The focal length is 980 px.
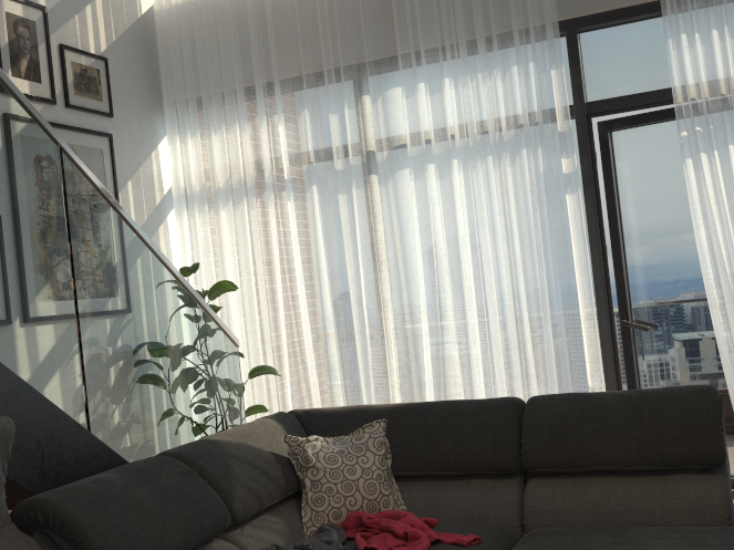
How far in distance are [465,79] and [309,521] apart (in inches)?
106

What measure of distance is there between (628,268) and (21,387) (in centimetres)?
357

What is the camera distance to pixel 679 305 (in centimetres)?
523

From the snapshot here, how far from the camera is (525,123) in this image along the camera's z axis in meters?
5.03

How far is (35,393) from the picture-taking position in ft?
8.95

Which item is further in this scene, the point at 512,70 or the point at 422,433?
the point at 512,70

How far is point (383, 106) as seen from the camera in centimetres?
539

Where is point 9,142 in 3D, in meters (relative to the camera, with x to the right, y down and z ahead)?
(-1.04, -0.39, 2.80)

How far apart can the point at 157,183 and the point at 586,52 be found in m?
2.50

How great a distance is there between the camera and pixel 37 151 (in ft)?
9.58

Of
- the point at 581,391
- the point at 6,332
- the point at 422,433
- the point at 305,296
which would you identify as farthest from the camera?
the point at 305,296

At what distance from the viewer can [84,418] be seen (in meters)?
3.00

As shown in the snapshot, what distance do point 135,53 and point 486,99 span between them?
2076 mm

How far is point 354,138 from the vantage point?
17.5 feet

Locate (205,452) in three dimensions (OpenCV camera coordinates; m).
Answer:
(-0.52, 0.57, 3.13)

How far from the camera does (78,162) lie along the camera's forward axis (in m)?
3.10

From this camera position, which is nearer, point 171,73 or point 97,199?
point 97,199

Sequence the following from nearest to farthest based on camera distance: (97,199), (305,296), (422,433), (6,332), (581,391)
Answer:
1. (6,332)
2. (97,199)
3. (422,433)
4. (581,391)
5. (305,296)

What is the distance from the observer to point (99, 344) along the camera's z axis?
311cm

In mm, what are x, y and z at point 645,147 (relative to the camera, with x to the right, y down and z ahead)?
(1459, -668, 5278)

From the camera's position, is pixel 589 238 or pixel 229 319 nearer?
pixel 589 238

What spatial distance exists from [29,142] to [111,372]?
79cm

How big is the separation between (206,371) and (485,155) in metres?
2.17
